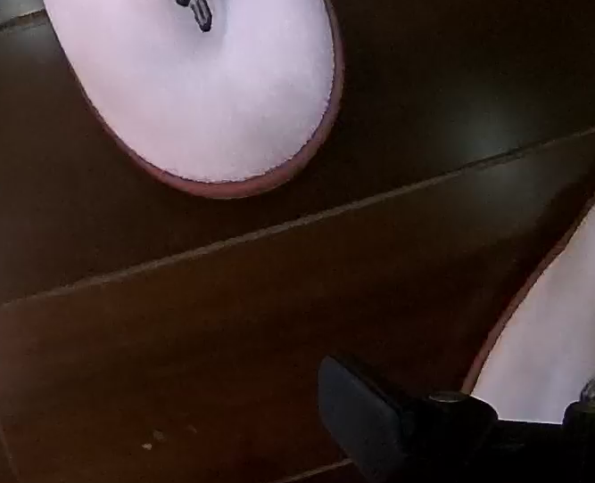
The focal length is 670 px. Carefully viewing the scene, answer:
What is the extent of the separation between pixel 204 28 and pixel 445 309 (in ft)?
0.550

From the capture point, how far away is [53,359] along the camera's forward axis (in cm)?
27.7

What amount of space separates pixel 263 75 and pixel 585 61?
0.581 ft

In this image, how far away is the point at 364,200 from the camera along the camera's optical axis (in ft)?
0.970

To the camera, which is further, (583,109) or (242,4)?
(583,109)

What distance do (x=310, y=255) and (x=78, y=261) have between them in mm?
101

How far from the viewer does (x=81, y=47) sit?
241 millimetres

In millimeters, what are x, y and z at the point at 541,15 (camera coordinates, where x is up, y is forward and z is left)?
(109, 305, -127)

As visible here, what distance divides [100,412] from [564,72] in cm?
27.6

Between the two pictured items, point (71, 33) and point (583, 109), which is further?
point (583, 109)

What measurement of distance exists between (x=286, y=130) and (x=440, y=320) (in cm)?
12.0

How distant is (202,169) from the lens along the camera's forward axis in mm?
253

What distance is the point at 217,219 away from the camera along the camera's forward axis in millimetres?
284

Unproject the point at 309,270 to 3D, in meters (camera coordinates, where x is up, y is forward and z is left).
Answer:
(-0.013, 0.294, -0.005)

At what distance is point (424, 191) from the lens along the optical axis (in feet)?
0.986

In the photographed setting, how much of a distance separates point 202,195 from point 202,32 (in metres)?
0.064

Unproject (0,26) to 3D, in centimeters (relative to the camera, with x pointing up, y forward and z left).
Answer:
(9.4, 25.8, 12.7)

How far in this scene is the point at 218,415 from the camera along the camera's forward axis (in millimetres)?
293

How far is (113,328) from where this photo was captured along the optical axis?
280 mm

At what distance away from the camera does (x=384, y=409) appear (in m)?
0.117
